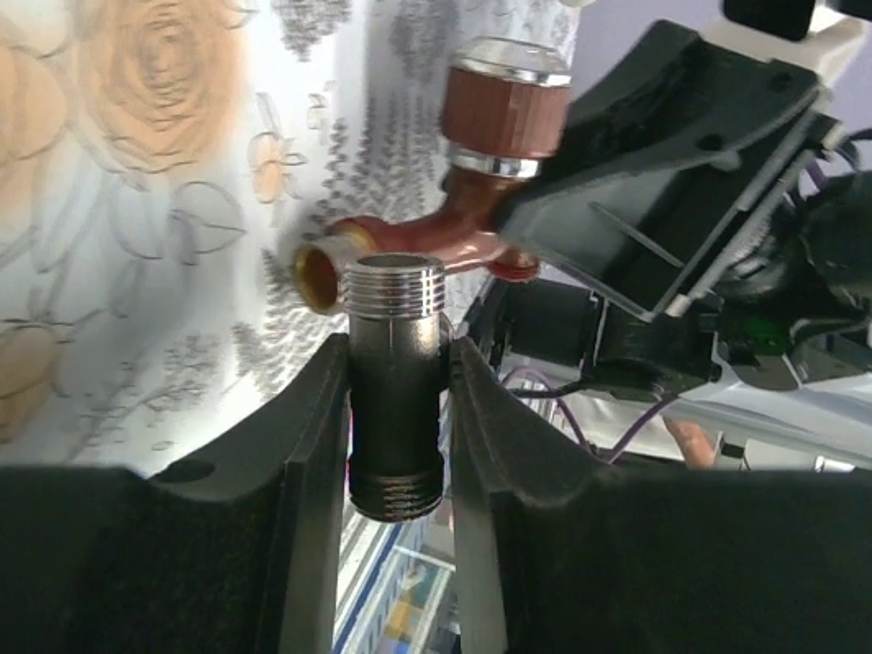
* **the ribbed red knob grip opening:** 3 centimetres.
